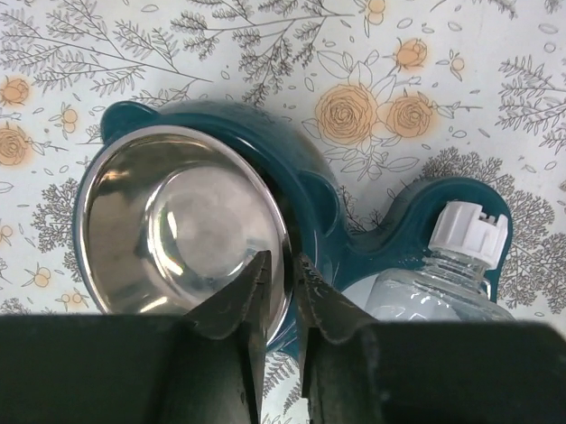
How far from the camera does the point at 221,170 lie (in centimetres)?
17.9

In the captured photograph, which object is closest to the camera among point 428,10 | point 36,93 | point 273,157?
point 273,157

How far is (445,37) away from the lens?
0.221 metres

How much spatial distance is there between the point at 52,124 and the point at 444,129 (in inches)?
10.53

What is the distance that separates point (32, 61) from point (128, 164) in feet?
0.491

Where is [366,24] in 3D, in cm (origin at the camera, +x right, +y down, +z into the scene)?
(5.4, -12.0, 22.5)

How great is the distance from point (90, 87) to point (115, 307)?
15.6cm

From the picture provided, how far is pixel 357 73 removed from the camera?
22.7cm

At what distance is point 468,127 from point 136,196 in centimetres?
20.4

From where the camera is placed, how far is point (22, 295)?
0.257 metres

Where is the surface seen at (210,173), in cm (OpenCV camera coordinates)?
(-3.7, -2.0, 18.2)

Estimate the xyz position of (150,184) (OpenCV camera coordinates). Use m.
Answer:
(-0.071, -0.015, 0.188)

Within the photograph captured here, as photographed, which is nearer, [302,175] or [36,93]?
[302,175]

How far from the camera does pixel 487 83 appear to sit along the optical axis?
0.720 feet

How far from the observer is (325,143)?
231mm

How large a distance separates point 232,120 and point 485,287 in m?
0.150

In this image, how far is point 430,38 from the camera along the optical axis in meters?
0.222

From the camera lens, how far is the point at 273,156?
0.159 meters

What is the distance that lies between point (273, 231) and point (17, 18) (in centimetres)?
24.5

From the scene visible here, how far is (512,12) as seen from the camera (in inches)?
8.52

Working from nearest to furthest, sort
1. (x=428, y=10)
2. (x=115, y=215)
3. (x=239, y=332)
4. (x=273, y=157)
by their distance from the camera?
(x=239, y=332)
(x=273, y=157)
(x=115, y=215)
(x=428, y=10)

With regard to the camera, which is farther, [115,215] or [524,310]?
[524,310]
